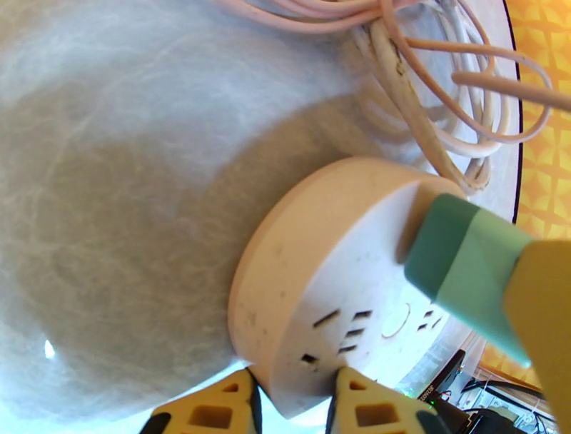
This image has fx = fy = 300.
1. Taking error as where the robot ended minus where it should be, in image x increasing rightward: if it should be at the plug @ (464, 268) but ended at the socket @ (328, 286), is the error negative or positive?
negative
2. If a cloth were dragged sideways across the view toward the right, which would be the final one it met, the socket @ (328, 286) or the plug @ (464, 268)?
the plug
